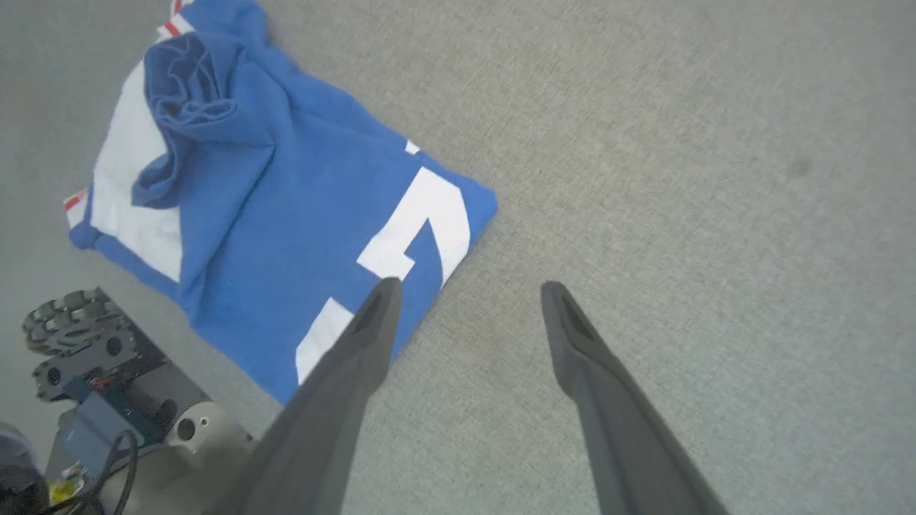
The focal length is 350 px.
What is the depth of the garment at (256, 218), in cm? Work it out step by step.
Real size ~ 14.4 cm
Edge pixels: (185, 312), (350, 97)
Size in pixels = sqrt((350 - 185)**2 + (312 - 97)**2) = 271 px
Distance = focal length * real size / size in pixels = 350 * 14.4 / 271 = 18.6 cm
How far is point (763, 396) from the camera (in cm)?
17.2
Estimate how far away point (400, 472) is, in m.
0.190
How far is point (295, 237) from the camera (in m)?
0.173
